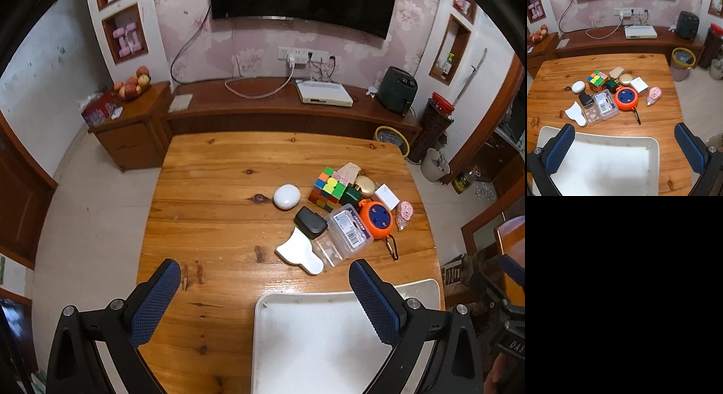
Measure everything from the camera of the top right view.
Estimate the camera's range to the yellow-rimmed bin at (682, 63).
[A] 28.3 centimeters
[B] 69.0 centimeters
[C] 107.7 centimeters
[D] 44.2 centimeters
[C] 107.7 centimeters
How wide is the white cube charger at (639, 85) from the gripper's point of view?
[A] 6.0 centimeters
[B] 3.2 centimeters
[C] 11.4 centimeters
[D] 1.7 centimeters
[A] 6.0 centimeters
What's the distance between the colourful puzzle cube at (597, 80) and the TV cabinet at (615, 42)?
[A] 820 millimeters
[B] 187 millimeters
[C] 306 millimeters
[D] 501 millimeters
[A] 820 millimeters
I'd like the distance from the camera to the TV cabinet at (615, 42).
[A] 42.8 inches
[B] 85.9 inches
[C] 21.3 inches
[A] 42.8 inches
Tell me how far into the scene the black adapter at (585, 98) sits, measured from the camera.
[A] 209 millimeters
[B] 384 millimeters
[B] 384 millimeters
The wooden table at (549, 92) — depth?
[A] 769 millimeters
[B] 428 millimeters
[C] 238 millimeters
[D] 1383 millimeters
[B] 428 millimeters
